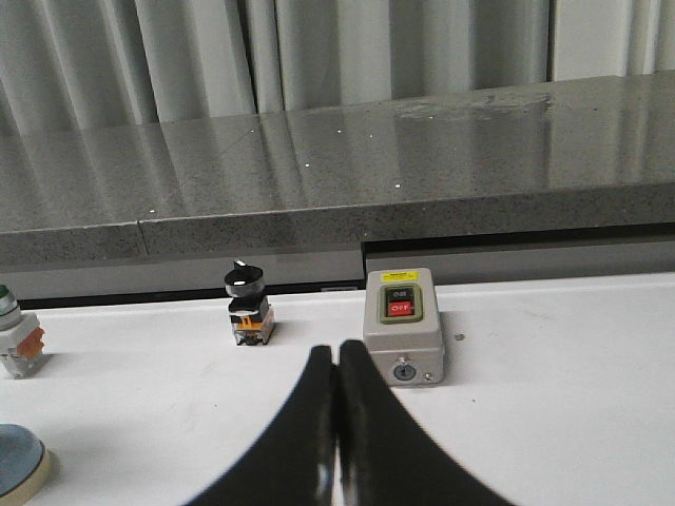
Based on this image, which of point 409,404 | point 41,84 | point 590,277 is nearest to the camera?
point 409,404

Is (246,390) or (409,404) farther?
(246,390)

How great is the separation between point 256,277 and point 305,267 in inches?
3.85

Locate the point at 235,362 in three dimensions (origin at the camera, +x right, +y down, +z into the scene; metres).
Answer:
(-0.085, 0.105, 0.450)

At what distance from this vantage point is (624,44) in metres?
0.962

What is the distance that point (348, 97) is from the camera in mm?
1114

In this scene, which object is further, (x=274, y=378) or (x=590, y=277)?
(x=590, y=277)

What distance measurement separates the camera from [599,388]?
367 mm

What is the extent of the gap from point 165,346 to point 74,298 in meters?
0.172

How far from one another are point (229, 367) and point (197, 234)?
147 mm

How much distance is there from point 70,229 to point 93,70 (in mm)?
731

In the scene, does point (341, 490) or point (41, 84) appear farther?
point (41, 84)

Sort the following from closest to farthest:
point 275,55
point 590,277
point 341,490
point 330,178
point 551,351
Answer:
point 341,490 < point 551,351 < point 590,277 < point 330,178 < point 275,55

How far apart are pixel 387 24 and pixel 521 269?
2.187ft

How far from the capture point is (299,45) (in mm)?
1042

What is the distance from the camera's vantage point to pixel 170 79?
3.606 ft

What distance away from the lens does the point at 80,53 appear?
1.102 metres

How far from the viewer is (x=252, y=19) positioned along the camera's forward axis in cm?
102.5

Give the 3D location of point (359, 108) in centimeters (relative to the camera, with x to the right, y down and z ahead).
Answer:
(4.9, -26.1, 102.2)

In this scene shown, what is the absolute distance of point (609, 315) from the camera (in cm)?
44.5

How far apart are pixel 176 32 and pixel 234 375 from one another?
871 mm

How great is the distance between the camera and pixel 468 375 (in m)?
0.396

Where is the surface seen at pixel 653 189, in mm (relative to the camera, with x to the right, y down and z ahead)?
(280, -45, 460)
